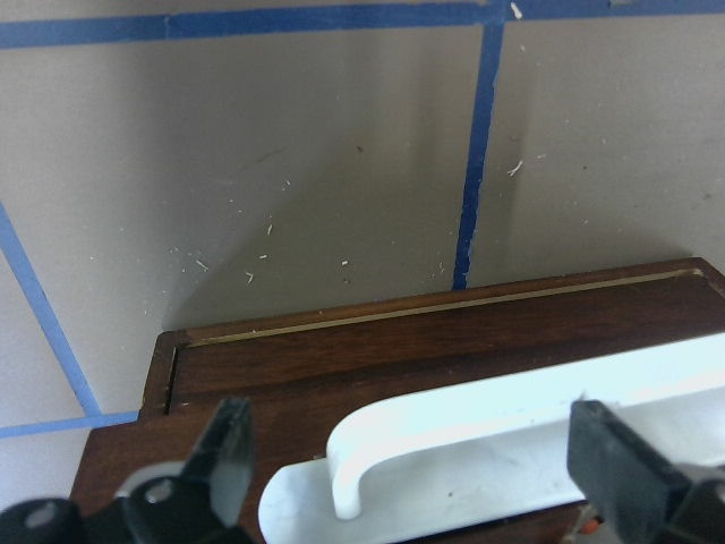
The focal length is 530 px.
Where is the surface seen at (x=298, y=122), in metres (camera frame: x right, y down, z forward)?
(-0.035, -0.070, 0.251)

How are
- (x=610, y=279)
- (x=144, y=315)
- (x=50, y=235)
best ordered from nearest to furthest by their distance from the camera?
(x=50, y=235)
(x=144, y=315)
(x=610, y=279)

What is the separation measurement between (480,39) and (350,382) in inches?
7.01

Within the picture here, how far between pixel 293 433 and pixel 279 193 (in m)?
0.119

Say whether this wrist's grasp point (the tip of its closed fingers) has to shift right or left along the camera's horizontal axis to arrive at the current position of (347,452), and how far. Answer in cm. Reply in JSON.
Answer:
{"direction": "left", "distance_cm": 1.9}

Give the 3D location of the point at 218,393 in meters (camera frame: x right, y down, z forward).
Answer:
(-0.078, 0.063, 0.271)

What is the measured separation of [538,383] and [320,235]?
0.146 metres

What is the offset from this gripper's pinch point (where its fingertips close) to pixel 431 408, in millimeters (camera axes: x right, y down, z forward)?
(9, 8, 21)

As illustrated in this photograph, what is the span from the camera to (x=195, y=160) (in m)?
0.253

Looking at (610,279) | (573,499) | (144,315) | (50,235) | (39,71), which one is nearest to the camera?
(573,499)

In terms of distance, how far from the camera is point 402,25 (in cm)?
23.3

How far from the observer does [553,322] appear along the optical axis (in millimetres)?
309

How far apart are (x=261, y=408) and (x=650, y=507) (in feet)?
0.669

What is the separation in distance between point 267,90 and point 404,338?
149mm

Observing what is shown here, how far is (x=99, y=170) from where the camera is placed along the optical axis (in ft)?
0.816

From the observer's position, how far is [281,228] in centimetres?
28.3

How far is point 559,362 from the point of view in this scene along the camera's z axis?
289 millimetres

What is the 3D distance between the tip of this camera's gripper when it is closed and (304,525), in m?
0.067

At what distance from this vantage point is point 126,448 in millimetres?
240

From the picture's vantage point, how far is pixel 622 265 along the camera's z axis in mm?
343

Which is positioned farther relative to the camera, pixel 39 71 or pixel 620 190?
pixel 620 190

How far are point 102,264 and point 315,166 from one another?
4.90 inches

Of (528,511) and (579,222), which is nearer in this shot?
(528,511)

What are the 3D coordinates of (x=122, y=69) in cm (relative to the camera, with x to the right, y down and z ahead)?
(-10.6, -8.6, 22.5)

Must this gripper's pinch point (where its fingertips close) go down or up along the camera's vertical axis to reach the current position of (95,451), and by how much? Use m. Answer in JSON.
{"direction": "down", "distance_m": 0.043}

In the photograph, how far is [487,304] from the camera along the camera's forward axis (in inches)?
12.55

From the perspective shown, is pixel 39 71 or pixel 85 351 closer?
pixel 39 71
